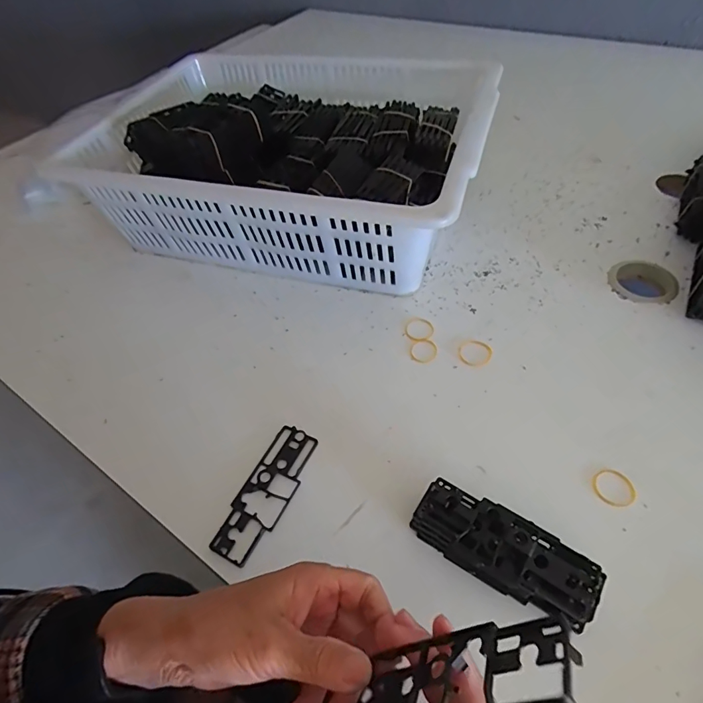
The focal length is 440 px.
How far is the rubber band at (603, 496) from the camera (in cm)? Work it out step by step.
Edge pixels: (591, 488), (635, 488)
True size ≈ 3.6 cm
Size in pixels = 635 - 591 = 44 px
Depth = focal length * true size / size in pixels = 440 * 3.6 / 44 = 36.0 cm
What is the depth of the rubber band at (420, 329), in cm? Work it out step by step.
Edge pixels: (404, 329), (434, 329)
True size ≈ 3.3 cm
Size in pixels = 434 - 404 = 30 px
Depth = focal length * true size / size in pixels = 440 * 3.3 / 30 = 48.4 cm
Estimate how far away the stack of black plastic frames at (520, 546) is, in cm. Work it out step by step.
Edge pixels: (420, 503), (598, 605)
True size ≈ 15.0 cm
Size in pixels = sqrt((598 - 420)^2 + (605 - 503)^2) = 205 px
Depth = focal length * true size / size in pixels = 440 * 15.0 / 205 = 32.2 cm
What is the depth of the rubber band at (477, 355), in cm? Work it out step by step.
Edge pixels: (457, 353), (492, 353)
True size ≈ 3.7 cm
Size in pixels = 492 - 457 = 35 px
Depth = focal length * true size / size in pixels = 440 * 3.7 / 35 = 46.5 cm
